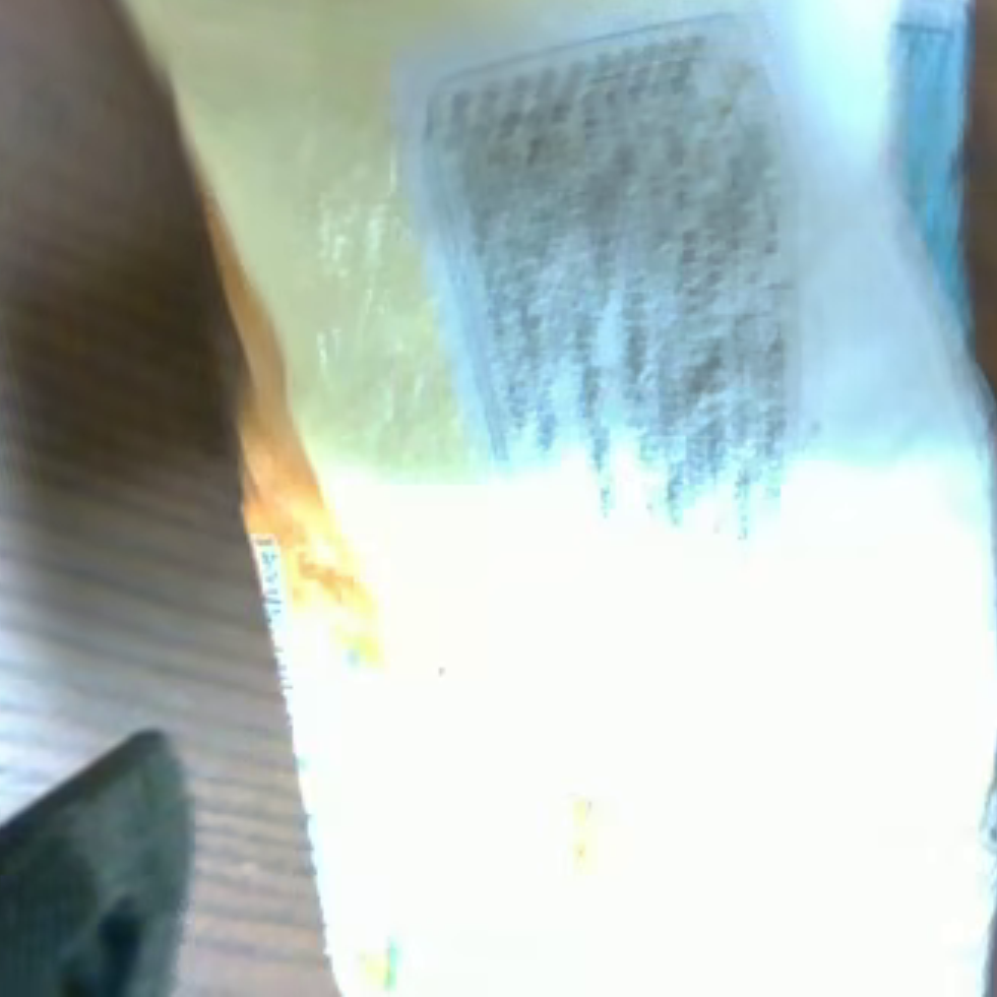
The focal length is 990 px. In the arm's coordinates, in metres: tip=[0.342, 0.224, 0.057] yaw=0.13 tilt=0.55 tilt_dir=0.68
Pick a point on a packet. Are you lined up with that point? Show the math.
Packet: pixel (568, 138)
Spot straight below the gripper: (381, 612)
Gap right in the picture ≈ 0.009 m
Gap up in the picture ≈ 0.065 m
Picture right, in the arm's axes = (cos(yaw), sin(yaw)) = (cos(0.13), sin(0.13)) = (0.992, 0.130)
Picture up, in the arm's axes = (-sin(yaw), cos(yaw)) = (-0.130, 0.992)
Move = gap right * picture right + gap up * picture up = 0.009 * (0.992, 0.130) + 0.065 * (-0.130, 0.992) = (0.000, 0.066) m
Goal = tip + move = (0.342, 0.224) + (0.000, 0.066) = (0.342, 0.290) m
Length of the move = sqrt(0.000^2 + 0.066^2) = 0.066 m
Lined up (within 0.02 m)? 0.066 >= 0.02, so no
